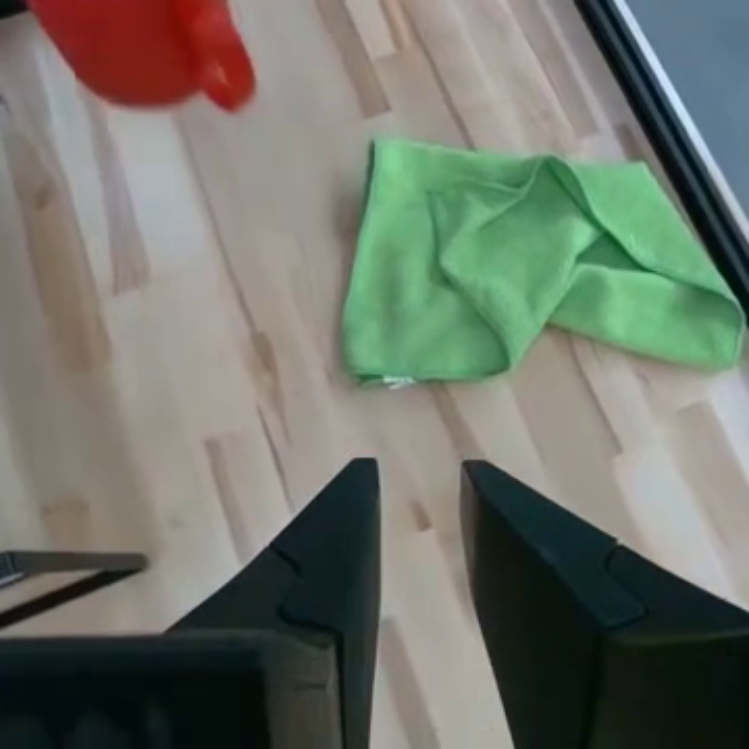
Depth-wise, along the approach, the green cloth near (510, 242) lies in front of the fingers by 40.6 cm.
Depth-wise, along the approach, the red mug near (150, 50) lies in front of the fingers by 21.6 cm.
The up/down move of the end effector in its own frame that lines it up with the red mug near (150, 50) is 8.3 cm up.
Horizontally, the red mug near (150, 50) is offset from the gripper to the left.
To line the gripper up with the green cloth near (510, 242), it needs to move 9.1 cm right.
